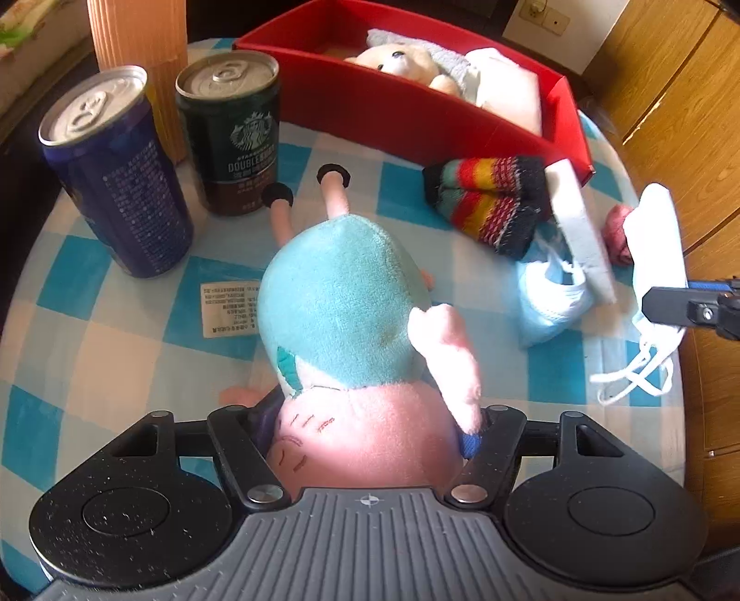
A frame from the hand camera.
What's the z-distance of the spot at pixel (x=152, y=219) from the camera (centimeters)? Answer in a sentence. Measured from the camera, the spot at pixel (x=152, y=219) is 13.7 cm away.
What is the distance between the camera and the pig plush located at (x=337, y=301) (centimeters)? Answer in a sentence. The range from the camera to the pig plush located at (x=337, y=301) is 10.5 cm.
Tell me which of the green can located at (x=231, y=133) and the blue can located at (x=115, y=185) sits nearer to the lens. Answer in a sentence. Of the green can located at (x=231, y=133) and the blue can located at (x=115, y=185), nearest the camera position is the blue can.
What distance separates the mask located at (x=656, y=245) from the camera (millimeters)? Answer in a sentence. In this image, the depth of the mask located at (x=656, y=245) is roughly 123 mm.
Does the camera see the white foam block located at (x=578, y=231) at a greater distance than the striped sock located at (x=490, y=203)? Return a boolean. false
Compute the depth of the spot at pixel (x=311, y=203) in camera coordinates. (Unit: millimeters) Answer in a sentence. In this image, the depth of the spot at pixel (x=311, y=203) is roughly 218 mm.
